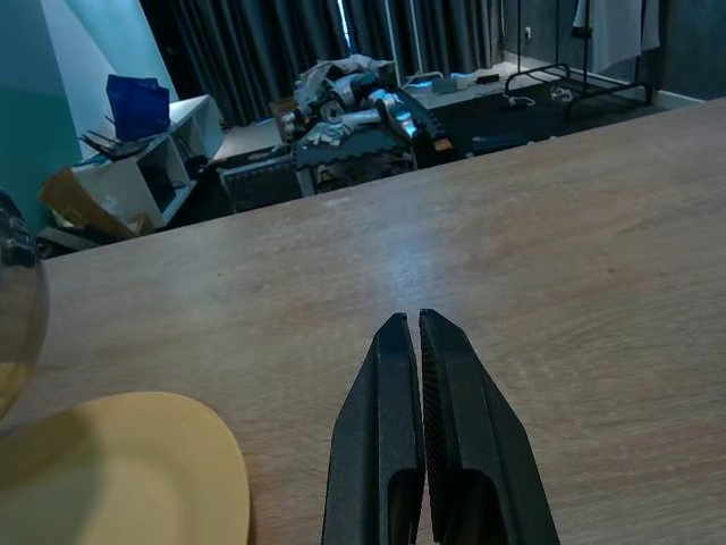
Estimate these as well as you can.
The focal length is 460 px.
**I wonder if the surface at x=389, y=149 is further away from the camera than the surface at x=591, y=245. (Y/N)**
Y

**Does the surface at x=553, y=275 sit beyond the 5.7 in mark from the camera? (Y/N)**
Y

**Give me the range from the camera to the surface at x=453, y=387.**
3.0 in

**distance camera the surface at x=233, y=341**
11.6 in

